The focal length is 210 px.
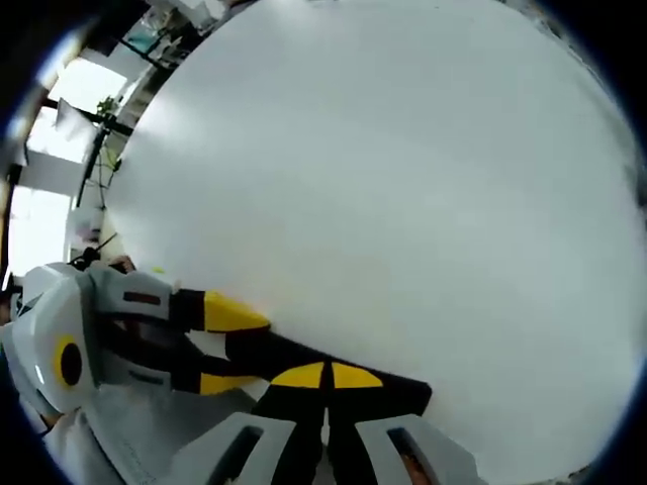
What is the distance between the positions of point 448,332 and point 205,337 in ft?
0.648

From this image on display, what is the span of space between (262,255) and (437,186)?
0.135 metres

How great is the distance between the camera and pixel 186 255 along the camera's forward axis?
186mm

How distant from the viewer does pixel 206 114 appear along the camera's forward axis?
0.206m

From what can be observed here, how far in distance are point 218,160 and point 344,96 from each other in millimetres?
138

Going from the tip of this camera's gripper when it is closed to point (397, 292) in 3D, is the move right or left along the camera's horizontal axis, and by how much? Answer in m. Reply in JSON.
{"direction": "right", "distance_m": 0.035}

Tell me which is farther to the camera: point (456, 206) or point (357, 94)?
point (357, 94)

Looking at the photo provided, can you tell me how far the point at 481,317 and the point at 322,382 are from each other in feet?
0.352

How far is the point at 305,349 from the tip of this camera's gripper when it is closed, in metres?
0.023

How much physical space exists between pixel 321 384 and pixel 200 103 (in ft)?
1.224

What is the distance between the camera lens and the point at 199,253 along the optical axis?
180mm

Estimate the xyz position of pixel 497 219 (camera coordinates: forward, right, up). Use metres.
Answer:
(0.108, 0.118, 0.028)

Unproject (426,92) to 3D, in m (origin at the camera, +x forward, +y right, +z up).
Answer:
(0.125, 0.087, 0.145)

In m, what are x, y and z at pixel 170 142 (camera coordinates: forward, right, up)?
(0.230, -0.239, 0.183)

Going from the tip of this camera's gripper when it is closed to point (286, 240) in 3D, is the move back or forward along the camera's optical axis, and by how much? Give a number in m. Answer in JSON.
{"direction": "forward", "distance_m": 0.025}

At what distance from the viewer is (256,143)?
0.558ft

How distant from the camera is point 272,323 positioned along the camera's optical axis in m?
0.151

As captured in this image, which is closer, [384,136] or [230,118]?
[384,136]

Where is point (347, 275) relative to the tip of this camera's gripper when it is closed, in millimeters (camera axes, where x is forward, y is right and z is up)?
(10, 4, 46)

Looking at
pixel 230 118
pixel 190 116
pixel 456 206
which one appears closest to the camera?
pixel 456 206

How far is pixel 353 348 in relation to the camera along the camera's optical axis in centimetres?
13.3

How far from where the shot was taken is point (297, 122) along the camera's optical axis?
158 millimetres

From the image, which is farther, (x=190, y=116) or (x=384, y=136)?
(x=190, y=116)

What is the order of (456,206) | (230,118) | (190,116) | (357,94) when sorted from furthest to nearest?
(190,116) > (230,118) > (357,94) > (456,206)

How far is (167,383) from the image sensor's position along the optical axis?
9.7 cm

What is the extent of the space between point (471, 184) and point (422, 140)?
0.048m

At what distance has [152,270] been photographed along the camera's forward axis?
9.9 cm
